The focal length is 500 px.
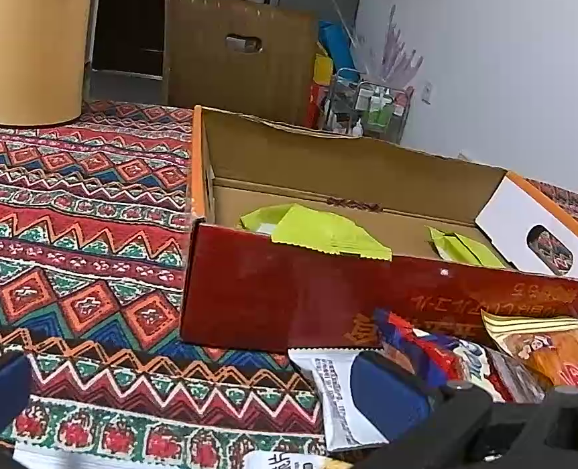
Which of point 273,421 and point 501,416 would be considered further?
point 273,421

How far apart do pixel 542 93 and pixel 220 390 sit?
1.376m

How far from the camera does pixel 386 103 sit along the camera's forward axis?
2.007 meters

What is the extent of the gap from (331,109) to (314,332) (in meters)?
2.167

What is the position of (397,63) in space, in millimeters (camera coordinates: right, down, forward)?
(546, -814, 2292)

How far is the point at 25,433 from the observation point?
17.1 cm

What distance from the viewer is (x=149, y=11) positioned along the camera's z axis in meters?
4.302

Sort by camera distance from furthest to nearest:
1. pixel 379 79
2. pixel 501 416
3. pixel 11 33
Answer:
1. pixel 379 79
2. pixel 11 33
3. pixel 501 416

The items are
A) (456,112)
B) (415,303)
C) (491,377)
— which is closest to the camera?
(491,377)

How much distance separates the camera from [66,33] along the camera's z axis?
1.546ft

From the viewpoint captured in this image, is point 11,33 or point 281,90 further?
point 281,90

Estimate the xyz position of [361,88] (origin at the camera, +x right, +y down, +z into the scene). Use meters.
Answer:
(0.325, -0.615, 2.070)

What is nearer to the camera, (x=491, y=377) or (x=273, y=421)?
(x=491, y=377)

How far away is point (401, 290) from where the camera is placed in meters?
0.250

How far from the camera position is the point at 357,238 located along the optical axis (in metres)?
0.241

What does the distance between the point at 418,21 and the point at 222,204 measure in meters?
2.024

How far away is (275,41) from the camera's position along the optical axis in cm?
118.0

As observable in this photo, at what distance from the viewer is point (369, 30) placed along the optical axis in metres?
2.684

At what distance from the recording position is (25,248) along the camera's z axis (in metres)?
0.286

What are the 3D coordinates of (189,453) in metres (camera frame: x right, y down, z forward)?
(-0.038, 0.091, 0.191)

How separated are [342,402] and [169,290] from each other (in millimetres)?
124

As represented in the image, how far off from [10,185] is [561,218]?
0.476m

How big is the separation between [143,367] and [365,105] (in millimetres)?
1958
